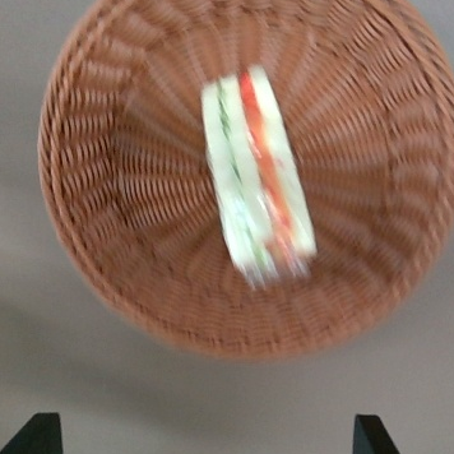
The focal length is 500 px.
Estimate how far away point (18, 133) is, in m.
0.397
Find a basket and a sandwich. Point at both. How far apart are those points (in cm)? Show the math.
Basket: pixel (119, 205), depth ≈ 41.0 cm
Sandwich: pixel (258, 172), depth ≈ 30.5 cm
Gap in the image plane ≈ 11.3 cm
Depth gap = 41.0 - 30.5 = 10.5 cm
Total distance = sqrt(gap in the image plane^2 + depth gap^2) = sqrt(11.3^2 + 10.5^2) = 15.4 cm
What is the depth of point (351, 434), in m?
0.488
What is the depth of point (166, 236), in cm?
41.0
